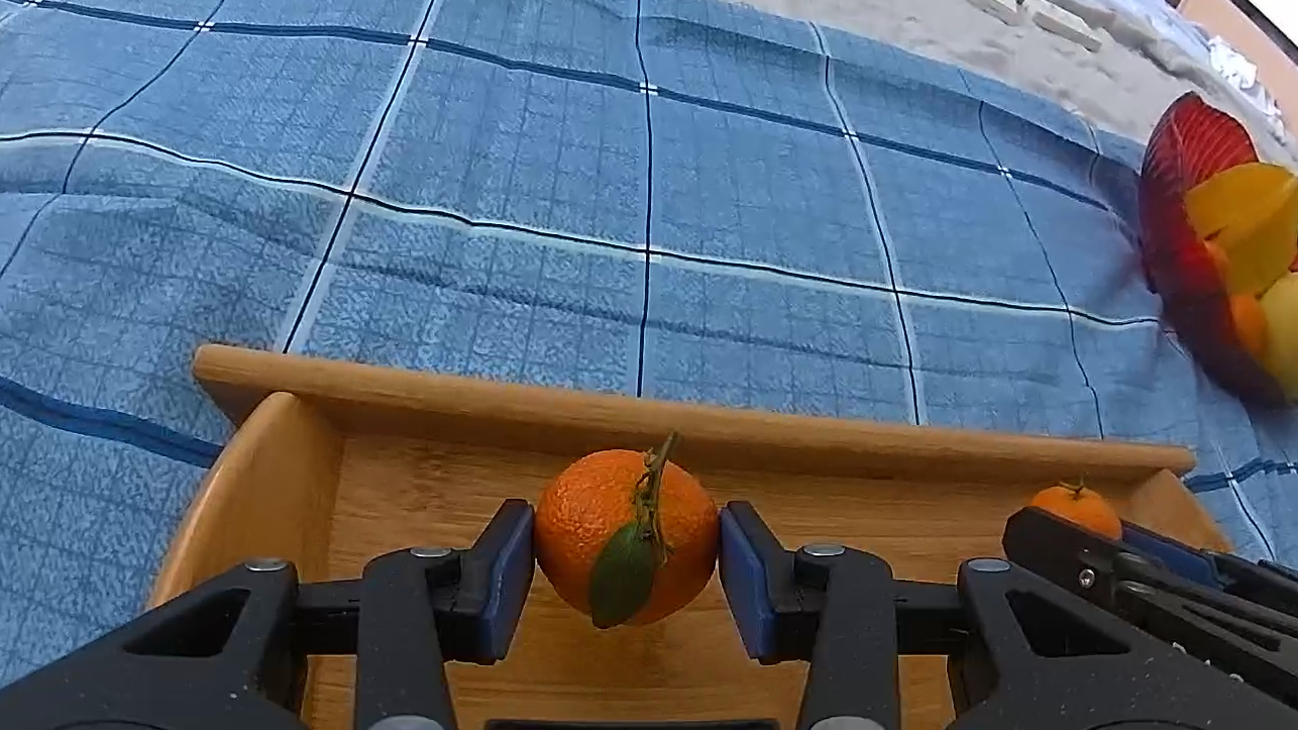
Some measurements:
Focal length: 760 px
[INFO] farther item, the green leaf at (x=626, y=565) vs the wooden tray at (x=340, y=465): the wooden tray
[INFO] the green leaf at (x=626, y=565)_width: 1 cm
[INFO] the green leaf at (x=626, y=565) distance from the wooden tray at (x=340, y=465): 10 cm
